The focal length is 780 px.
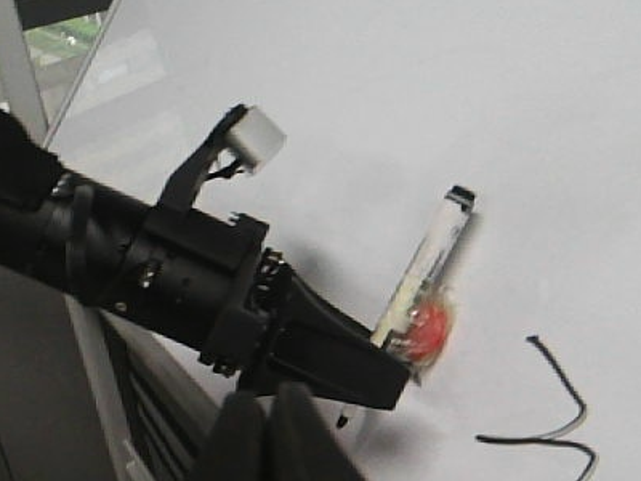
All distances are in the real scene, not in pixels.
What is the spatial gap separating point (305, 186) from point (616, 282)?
0.23m

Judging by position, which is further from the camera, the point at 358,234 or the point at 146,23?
the point at 146,23

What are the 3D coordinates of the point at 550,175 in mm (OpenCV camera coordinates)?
(111, -32, 389)

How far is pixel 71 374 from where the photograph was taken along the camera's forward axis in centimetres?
116.7

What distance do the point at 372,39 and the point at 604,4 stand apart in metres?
0.16

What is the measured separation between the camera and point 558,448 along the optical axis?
34.4cm

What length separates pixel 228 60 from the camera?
0.65 metres

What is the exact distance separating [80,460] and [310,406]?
4.046 ft

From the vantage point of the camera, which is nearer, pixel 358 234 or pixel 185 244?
pixel 185 244

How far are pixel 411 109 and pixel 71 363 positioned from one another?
0.85 meters

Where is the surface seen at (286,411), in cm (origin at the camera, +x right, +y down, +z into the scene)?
(-0.5, 2.2, 10.3)

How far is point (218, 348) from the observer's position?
33.2 cm

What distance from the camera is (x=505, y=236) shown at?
0.40 metres

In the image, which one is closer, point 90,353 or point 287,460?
point 287,460

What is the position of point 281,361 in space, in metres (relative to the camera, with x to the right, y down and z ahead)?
(-0.017, 0.053, 0.345)

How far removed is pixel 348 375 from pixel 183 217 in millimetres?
103

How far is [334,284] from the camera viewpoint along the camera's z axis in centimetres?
47.4

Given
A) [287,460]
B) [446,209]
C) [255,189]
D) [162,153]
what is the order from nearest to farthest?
[287,460]
[446,209]
[255,189]
[162,153]

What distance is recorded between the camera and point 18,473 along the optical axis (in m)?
1.18

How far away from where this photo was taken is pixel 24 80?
2.842 ft

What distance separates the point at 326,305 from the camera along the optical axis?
36.5cm

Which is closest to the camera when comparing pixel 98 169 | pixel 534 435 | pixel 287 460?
pixel 287 460

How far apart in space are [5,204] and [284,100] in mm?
275
